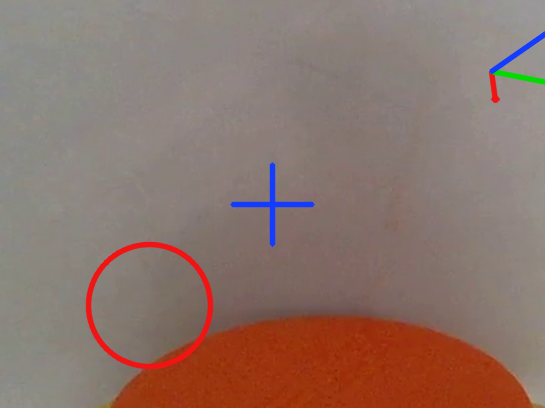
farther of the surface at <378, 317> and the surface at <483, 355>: the surface at <378, 317>
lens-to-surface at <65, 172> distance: 107 mm
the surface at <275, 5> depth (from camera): 97 mm
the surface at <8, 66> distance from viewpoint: 104 mm
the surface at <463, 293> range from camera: 101 mm
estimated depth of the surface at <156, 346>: 110 mm
